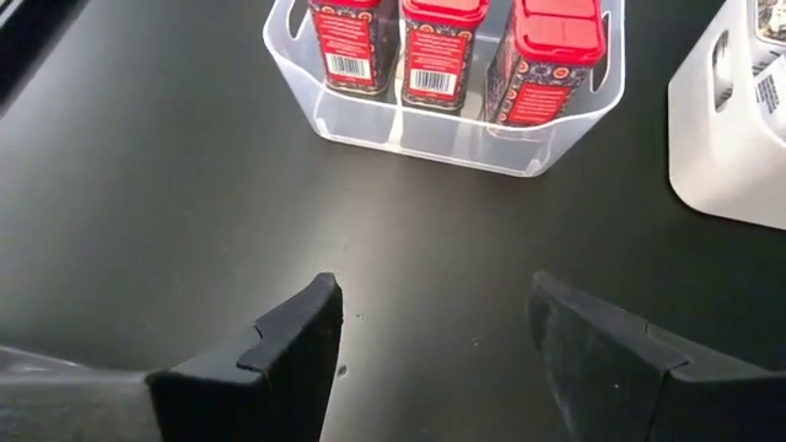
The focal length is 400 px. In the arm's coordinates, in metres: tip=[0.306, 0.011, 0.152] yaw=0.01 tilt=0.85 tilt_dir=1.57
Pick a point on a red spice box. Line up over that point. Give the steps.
Red spice box: at (553, 44)
Going straight down, the gripper lands at: (413, 371)
Gap right in the image ≈ 0.073 m
Gap up in the image ≈ 0.147 m
Image right, in the arm's axes = (cos(yaw), sin(yaw)) = (cos(0.01), sin(0.01)) = (1.000, 0.010)
Image up, in the arm's axes = (-sin(yaw), cos(yaw)) = (-0.010, 1.000)
Move = gap right × image right + gap up × image up = 0.073 × (1.000, 0.010) + 0.147 × (-0.010, 1.000) = (0.072, 0.148) m
Goal = tip + move = (0.306, 0.011) + (0.072, 0.148) = (0.378, 0.159) m
Length of the move = √(0.072² + 0.148²) = 0.165 m
Already lined up (within 0.02 m)? 0.165 ≥ 0.02, so no
